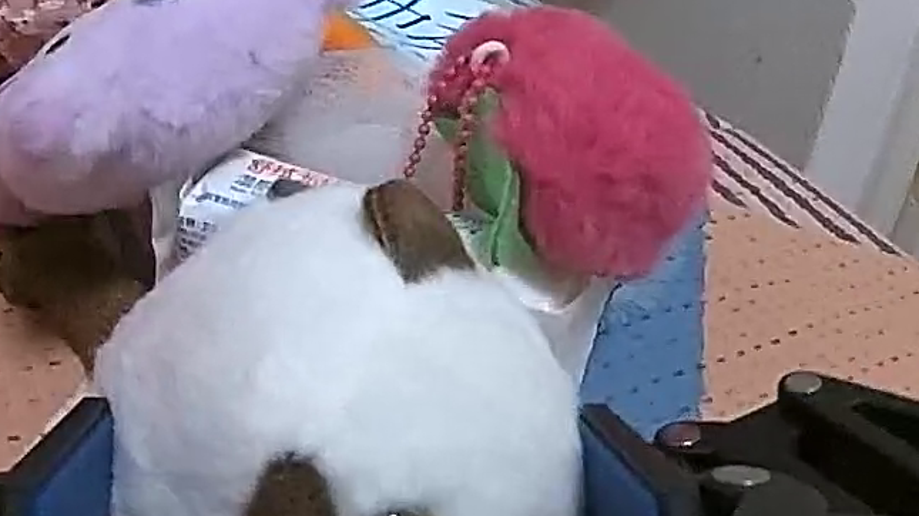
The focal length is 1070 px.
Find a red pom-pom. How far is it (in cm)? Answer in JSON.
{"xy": [604, 143], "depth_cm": 18.0}
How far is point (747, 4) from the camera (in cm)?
84.6
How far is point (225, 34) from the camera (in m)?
0.21
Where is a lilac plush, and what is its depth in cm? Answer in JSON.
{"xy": [177, 71], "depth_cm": 19.8}
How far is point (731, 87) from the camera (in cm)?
88.4
